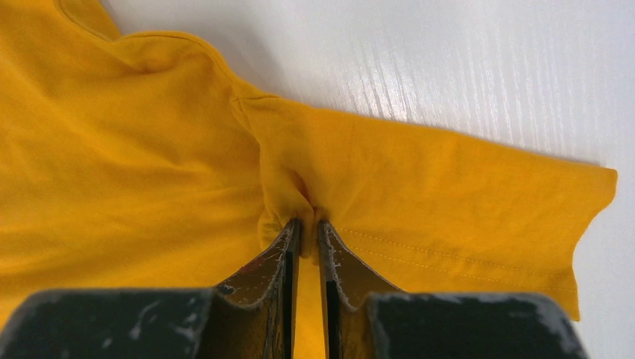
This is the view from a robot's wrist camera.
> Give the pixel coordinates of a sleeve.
(464, 210)
